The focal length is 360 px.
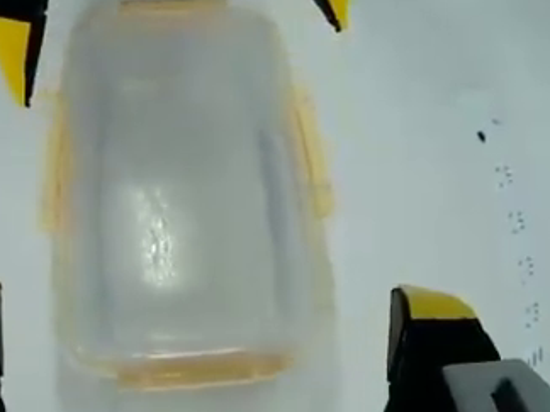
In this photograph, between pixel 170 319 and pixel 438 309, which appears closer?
pixel 438 309

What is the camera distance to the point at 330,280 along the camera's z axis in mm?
215

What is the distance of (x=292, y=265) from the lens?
0.21 meters

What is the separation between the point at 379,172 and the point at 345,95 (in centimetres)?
6.3

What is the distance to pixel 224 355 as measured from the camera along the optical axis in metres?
0.19

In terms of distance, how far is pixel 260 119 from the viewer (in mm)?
234

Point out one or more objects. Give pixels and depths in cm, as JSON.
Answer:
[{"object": "container", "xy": [175, 195], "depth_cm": 20.5}]

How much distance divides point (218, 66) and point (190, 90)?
29 millimetres

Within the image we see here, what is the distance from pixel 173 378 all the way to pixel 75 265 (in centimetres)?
8.5

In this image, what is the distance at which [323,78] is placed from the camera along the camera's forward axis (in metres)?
0.26

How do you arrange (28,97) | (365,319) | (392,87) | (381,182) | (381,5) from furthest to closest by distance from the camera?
(381,5)
(392,87)
(381,182)
(365,319)
(28,97)

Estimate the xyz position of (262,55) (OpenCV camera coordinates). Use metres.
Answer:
(-0.007, -0.111, 0.251)

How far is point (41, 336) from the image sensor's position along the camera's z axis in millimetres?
162

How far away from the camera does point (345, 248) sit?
223 millimetres

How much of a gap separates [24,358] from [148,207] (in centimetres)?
11.9

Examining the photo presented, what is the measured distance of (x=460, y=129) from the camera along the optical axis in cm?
28.1

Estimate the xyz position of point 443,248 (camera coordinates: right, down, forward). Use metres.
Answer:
(0.124, 0.035, 0.243)
